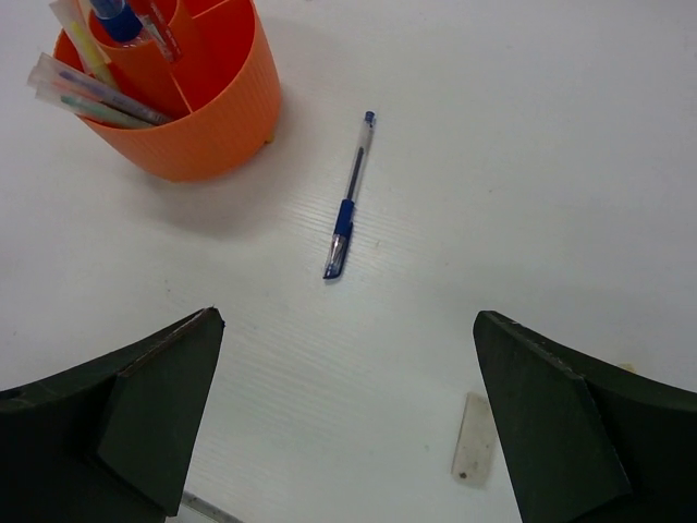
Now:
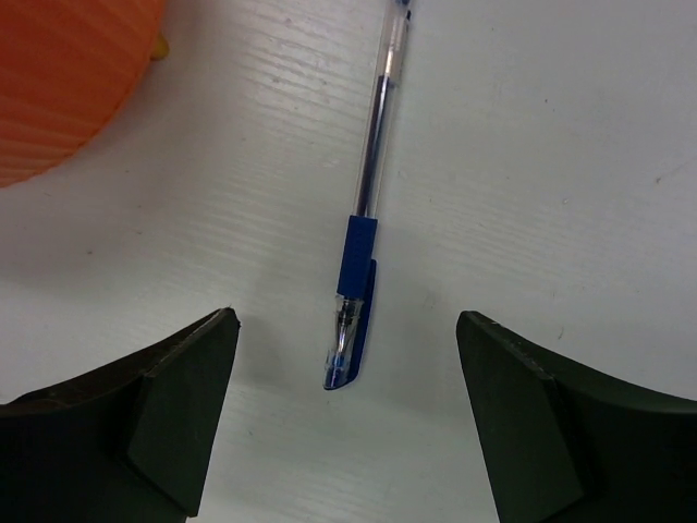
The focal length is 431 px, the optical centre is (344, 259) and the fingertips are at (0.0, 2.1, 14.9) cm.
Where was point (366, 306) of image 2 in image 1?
[347, 241]
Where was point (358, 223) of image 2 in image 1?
[346, 203]
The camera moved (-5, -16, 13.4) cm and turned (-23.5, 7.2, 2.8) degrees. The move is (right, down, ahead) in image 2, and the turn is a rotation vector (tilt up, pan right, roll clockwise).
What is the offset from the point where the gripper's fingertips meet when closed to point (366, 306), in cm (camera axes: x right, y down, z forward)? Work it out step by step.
Match in image 1: (347, 241)
Lens distortion: small
With the camera's turn undone = (347, 241) rotated by (23.5, -7.2, -2.8) degrees = (283, 50)
Parallax in y = 50 − 306 = -256 px
Pixels from centre = 50 − 259 = -209 px
Depth = (focal length × move down − pixels from centre × move ahead) / parallax = (431 × (-16) − (-209) × 13.4) / (-256) = (-6896 − (-2800.6)) / (-256) = -4095.4 / (-256) = 16.0 cm
Right of the camera = (x − centre x) × depth / focal length = (366 − 344) × 16.0 / 431 = 0.8 cm
Down from the camera = (y − centre y) × depth / focal length = (306 − 259) × 16.0 / 431 = 1.7 cm
Offset = (right, down, depth) − fingertips = (0.8, 1.7, 16.0) − (0.0, 2.1, 14.9) = (0.8, -0.4, 1.1) cm
Is that point where the fingertips would close? maybe
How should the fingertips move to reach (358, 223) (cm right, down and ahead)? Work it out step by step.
Match in image 1: (346, 203)
Lens distortion: small
With the camera's turn undone = (346, 203) rotated by (23.5, -7.2, -2.8) degrees = (279, 1)
Parallax in y = 1 − 223 = -222 px
Pixels from centre = 1 − 259 = -258 px
Depth = (focal length × move down − pixels from centre × move ahead) / parallax = (431 × (-16) − (-258) × 13.4) / (-222) = (-6896 − (-3457.2)) / (-222) = -3438.8 / (-222) = 15.5 cm
Right of the camera = (x − centre x) × depth / focal length = (358 − 344) × 15.5 / 431 = 0.5 cm
Down from the camera = (y − centre y) × depth / focal length = (223 − 259) × 15.5 / 431 = -1.3 cm
Offset = (right, down, depth) − fingertips = (0.5, -1.3, 15.5) − (0.0, 2.1, 14.9) = (0.5, -3.4, 0.6) cm
Is that point where the fingertips would close? no
